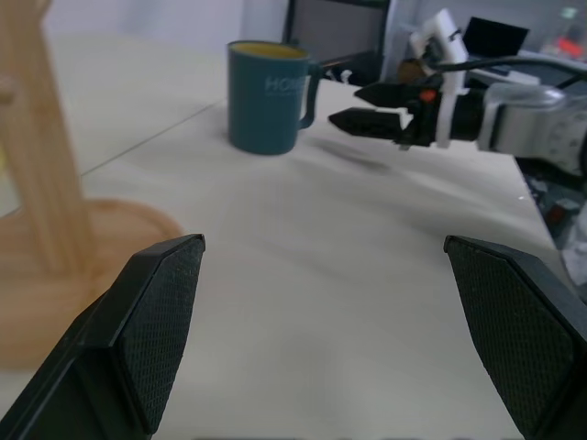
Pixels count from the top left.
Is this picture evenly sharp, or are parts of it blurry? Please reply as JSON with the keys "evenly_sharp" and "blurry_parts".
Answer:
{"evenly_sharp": false, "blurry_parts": true}
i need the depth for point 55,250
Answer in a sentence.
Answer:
I'd say 7.7 in.
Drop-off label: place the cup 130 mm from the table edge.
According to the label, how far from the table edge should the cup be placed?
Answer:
The label says the cup should be placed 130 mm from the table edge.
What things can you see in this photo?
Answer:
I can see a teal mug, a wooden stand with a round base, another robot arm with a dark gripper, a pale tabletop, and two dark gripper fingers in the foreground.
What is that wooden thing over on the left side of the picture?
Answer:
It looks like a wooden stand with an upright post on a round base.
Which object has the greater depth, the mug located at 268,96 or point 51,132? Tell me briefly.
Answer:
The mug located at 268,96, I'd say.
